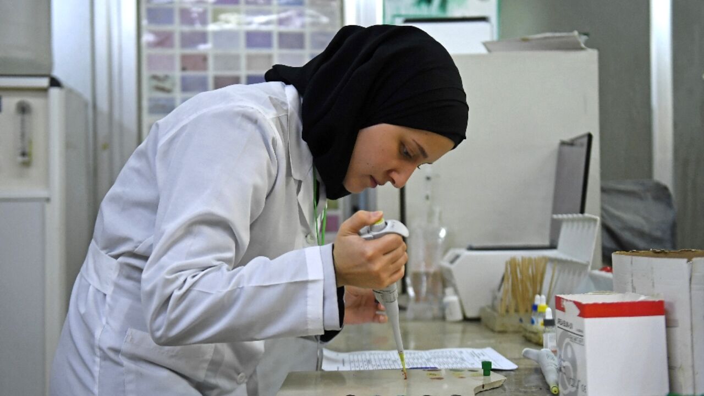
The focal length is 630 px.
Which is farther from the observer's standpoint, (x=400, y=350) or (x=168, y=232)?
(x=400, y=350)

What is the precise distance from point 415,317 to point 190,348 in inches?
44.0

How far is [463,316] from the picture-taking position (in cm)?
207

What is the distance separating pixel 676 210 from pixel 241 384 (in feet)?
7.36

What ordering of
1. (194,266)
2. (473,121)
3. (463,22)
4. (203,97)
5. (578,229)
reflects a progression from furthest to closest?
(463,22), (473,121), (578,229), (203,97), (194,266)

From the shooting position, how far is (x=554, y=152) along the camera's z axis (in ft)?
7.34

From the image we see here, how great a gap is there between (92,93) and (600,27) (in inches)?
86.7

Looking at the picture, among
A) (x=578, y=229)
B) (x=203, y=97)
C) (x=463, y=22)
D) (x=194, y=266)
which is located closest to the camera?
(x=194, y=266)

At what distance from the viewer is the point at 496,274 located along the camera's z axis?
6.75 feet

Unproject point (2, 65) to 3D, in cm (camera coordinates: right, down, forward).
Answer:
(-115, -44, 207)

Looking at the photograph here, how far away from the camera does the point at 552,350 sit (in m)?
1.18

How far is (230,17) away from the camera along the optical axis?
2.77 m

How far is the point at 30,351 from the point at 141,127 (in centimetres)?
105

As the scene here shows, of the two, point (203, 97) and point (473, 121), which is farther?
point (473, 121)

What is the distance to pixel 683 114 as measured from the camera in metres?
2.73

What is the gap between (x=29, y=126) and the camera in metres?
2.07

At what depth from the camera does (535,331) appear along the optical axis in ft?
5.08

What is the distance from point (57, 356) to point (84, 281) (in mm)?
153

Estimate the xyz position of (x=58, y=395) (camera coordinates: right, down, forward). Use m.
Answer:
(-0.53, 0.36, 1.14)

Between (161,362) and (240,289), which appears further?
(161,362)

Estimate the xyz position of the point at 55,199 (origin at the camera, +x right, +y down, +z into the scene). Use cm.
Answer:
(-97, 0, 206)

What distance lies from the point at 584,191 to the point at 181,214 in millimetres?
1408

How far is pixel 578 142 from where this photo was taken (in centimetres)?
204
